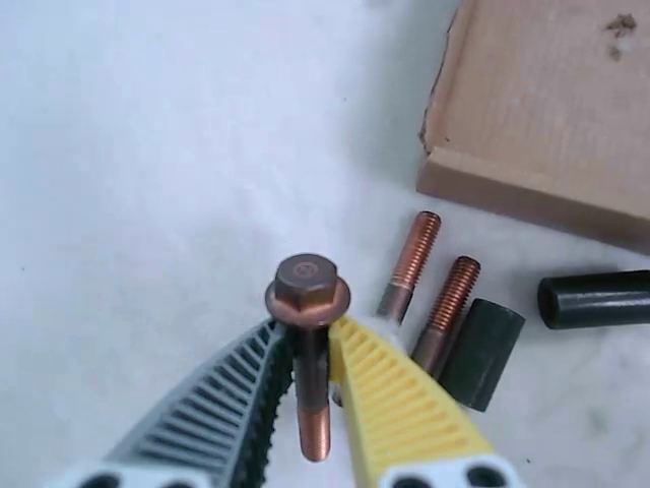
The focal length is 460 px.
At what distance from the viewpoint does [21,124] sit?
7.53 inches

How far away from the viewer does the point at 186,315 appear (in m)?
0.174

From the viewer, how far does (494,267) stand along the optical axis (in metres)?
0.166

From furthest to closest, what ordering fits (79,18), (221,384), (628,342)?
(79,18)
(628,342)
(221,384)

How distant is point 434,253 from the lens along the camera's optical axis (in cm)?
16.9

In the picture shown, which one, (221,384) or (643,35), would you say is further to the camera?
(643,35)

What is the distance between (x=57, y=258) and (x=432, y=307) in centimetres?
14.6

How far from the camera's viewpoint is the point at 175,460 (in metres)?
0.077

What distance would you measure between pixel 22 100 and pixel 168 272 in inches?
3.89

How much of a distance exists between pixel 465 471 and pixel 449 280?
0.306ft

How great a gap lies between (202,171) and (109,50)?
6.8 centimetres

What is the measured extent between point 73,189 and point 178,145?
0.046 meters

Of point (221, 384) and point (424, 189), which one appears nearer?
point (221, 384)

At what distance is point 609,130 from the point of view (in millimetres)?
168

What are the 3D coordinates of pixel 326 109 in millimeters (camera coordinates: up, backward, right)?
(54, -181, 0)

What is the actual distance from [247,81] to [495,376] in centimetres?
14.3

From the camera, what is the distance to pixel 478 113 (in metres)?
0.173

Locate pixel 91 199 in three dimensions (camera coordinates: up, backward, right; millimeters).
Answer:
(18, -184, -94)

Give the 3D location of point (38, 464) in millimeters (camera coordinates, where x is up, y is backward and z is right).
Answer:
(-82, -171, -108)

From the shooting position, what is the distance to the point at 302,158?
0.179m

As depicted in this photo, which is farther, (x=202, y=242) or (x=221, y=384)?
(x=202, y=242)

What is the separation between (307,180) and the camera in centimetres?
17.7

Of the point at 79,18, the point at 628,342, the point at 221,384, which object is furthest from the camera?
the point at 79,18
